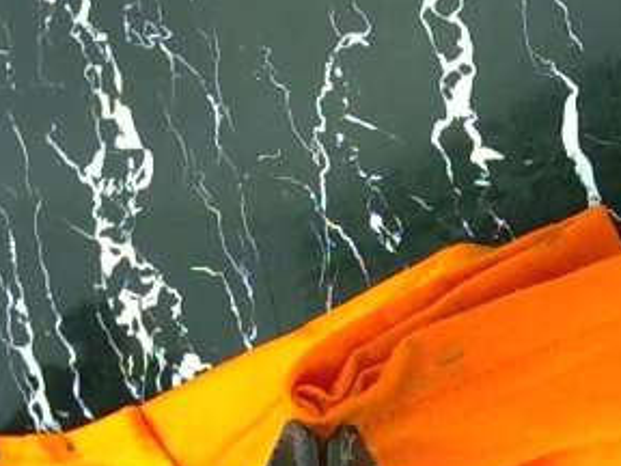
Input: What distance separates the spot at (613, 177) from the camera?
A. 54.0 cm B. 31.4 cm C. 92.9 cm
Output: B
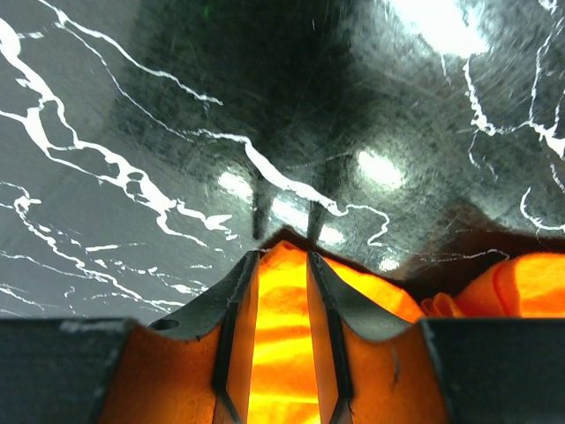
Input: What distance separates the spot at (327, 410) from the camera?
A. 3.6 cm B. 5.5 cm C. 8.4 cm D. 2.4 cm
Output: C
